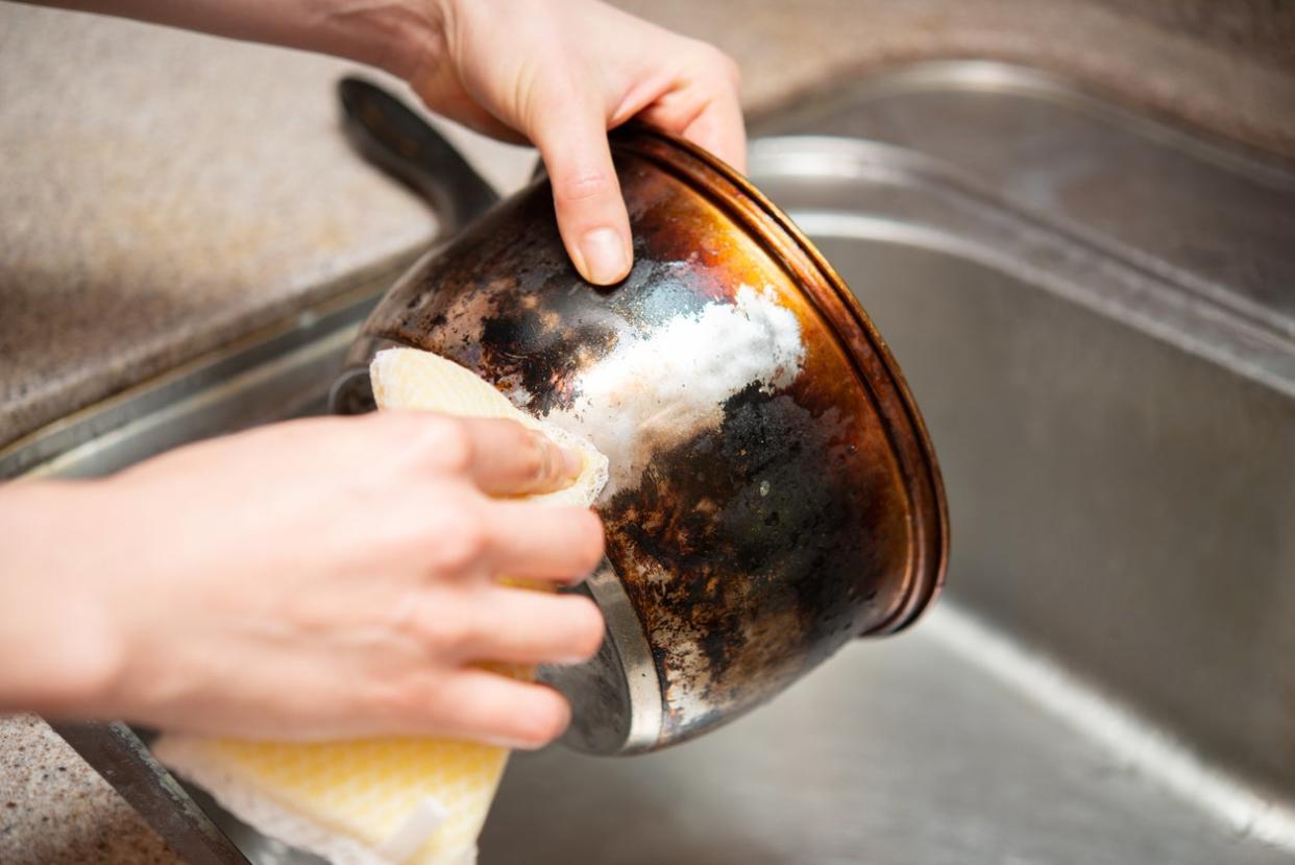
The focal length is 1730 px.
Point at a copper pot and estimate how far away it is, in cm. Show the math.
Position in the image: (697, 437)
Edge pixels: (541, 177), (827, 655)
Apparent size = sqrt((827 - 541)**2 + (655 - 177)**2) = 557 px
Actual size ~ 15.8 cm
Depth = focal length * actual size / apparent size = 1730 * 15.8 / 557 = 49.1 cm
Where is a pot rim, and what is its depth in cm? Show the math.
Position in the image: (846, 336)
Edge pixels: (640, 122), (943, 585)
Apparent size = sqrt((943 - 640)**2 + (585 - 122)**2) = 553 px
Actual size ~ 15.9 cm
Depth = focal length * actual size / apparent size = 1730 * 15.9 / 553 = 49.7 cm
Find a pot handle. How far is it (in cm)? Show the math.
Position in the image: (412, 152)
Edge pixels: (337, 83), (481, 214)
Apparent size = sqrt((481 - 337)**2 + (214 - 83)**2) = 195 px
Actual size ~ 8.3 cm
Depth = focal length * actual size / apparent size = 1730 * 8.3 / 195 = 73.6 cm
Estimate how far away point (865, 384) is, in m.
0.493
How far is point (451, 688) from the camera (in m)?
0.416
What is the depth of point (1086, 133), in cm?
81.1
